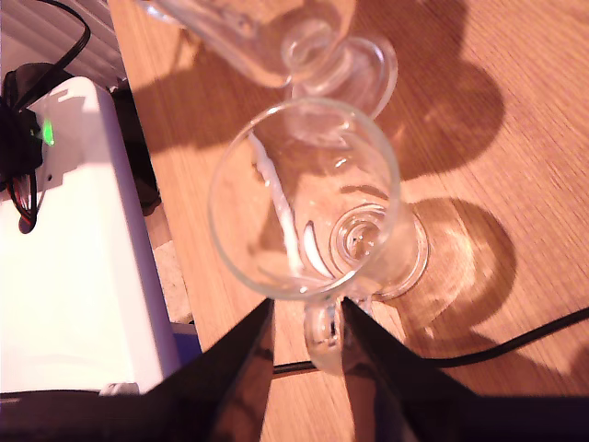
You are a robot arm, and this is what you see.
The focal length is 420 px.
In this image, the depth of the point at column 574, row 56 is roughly 210 millimeters.
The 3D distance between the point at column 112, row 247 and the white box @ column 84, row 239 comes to 27 millimeters.
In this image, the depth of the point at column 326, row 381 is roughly 222 millimeters.
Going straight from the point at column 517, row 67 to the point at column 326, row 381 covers 193 millimeters.
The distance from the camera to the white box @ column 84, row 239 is 306 millimeters.
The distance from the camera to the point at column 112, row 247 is 296 millimeters.
